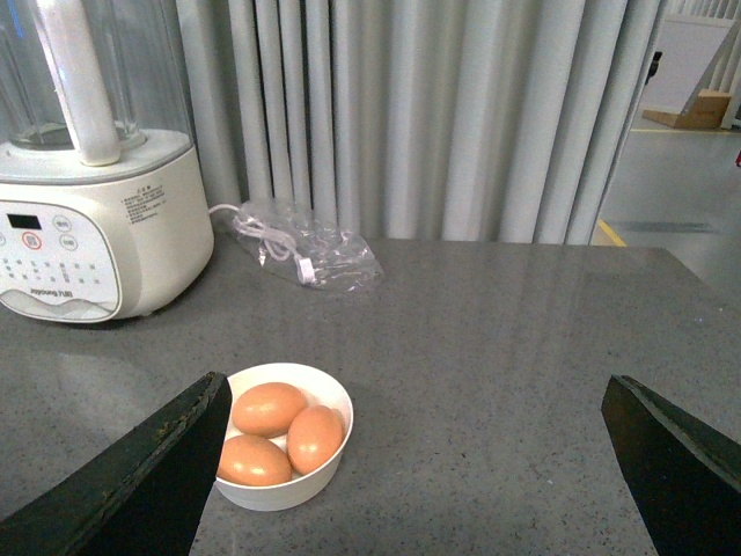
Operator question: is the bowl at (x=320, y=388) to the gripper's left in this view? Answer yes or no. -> Yes.
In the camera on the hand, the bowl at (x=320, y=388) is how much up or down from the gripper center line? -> 19.6 centimetres down.
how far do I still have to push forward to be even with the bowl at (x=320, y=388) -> 21.1 centimetres.
